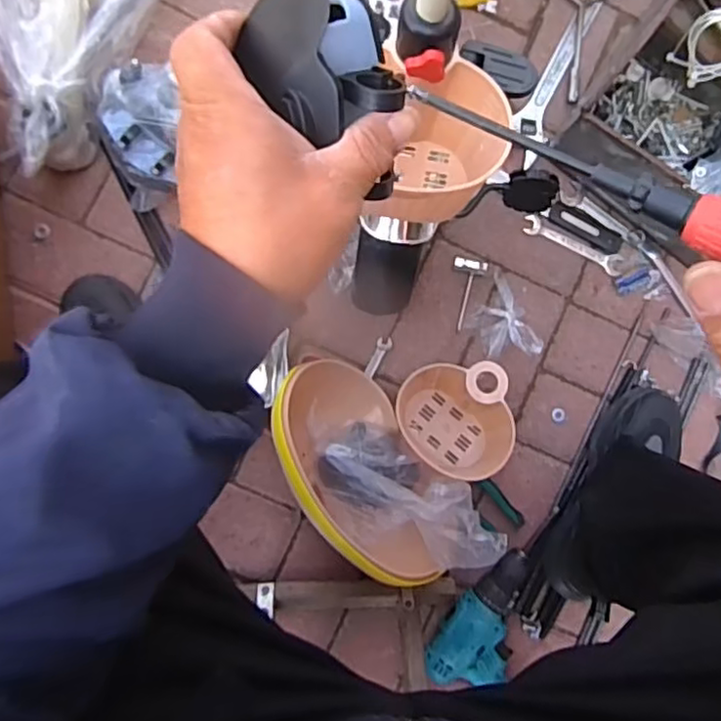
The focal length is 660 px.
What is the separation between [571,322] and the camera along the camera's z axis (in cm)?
85.4

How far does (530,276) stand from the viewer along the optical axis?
860 mm

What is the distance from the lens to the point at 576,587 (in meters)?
0.797

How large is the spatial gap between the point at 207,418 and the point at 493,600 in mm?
647

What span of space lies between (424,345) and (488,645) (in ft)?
1.245

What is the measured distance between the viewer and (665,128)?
818 millimetres

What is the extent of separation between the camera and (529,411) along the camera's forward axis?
0.861 metres

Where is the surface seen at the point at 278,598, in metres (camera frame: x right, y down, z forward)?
(-0.091, 0.288, 0.850)

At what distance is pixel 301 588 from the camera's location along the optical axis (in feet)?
2.795

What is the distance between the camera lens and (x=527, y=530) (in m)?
0.853

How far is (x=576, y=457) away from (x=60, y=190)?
2.407ft

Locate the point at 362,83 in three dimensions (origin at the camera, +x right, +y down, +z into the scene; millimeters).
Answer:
(3, -131, 300)

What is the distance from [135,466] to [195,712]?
203 mm

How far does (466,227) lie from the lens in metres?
0.851

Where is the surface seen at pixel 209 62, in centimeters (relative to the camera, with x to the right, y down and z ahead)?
(-6.3, -13.0, 28.5)

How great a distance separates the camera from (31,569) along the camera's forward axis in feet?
0.902
